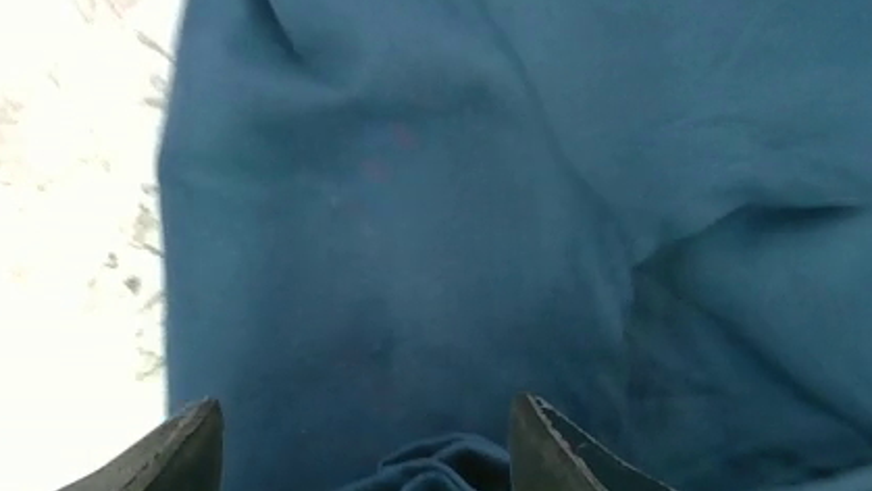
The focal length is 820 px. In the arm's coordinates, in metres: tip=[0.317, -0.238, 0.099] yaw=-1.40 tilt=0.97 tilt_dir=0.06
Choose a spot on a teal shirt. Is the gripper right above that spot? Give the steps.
Teal shirt: at (402, 483)
Spot straight below the gripper: (325, 410)
Offset right in the image ≈ 0.018 m
Offset up in the image ≈ -0.018 m
Image right, in the arm's axes = (cos(yaw), sin(yaw)) = (cos(-1.40), sin(-1.40)) = (0.170, -0.985)
Image up, in the arm's axes = (-sin(yaw), cos(yaw)) = (0.985, 0.170)
Move = offset right * image right + offset up * image up = 0.018 * (0.170, -0.985) + (-0.018) * (0.985, 0.170) = (-0.015, -0.021) m
Target = tip + move = (0.317, -0.238) + (-0.015, -0.021) = (0.302, -0.259) m
Distance to move = sqrt((-0.015)^2 + (-0.021)^2) = 0.026 m
Lined up (within 0.02 m)? 0.026 >= 0.02, so no
